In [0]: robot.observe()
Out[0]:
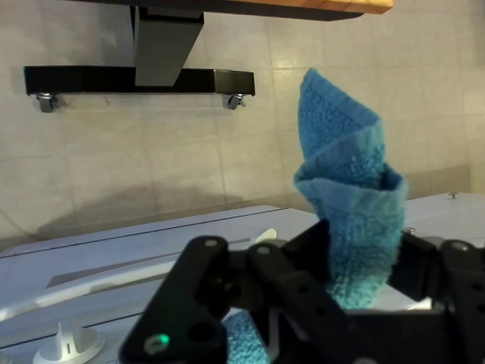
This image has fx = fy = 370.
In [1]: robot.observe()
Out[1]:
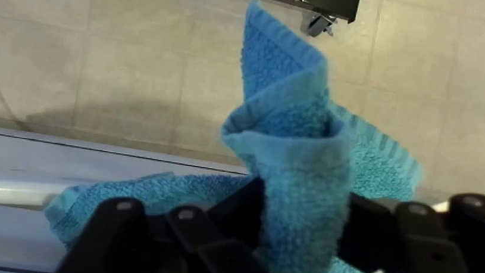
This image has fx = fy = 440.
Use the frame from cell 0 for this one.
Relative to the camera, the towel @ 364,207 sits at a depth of 12.8 cm.
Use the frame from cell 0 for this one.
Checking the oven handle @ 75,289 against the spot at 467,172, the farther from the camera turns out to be the spot at 467,172.
